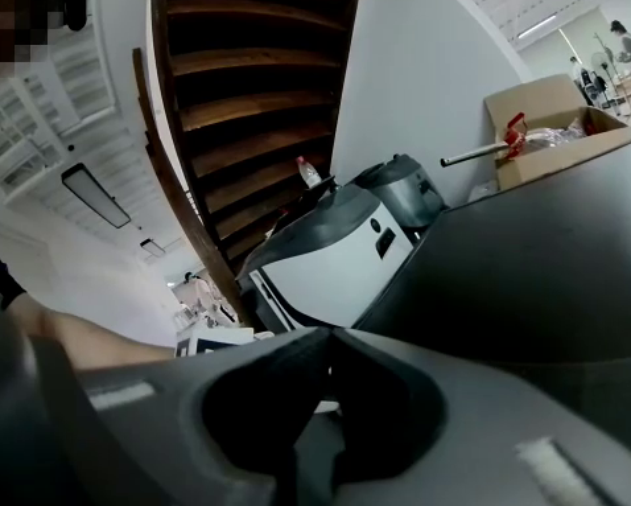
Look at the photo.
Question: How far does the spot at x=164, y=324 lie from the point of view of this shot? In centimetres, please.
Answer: 296.2 cm

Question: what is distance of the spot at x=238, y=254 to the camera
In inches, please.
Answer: 69.8 in

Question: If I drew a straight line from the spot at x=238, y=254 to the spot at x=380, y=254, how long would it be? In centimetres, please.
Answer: 148.0 cm

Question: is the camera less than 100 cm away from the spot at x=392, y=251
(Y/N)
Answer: Y

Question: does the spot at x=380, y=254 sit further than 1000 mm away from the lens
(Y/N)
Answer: N

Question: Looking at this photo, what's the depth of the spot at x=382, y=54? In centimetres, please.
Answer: 97.4 cm

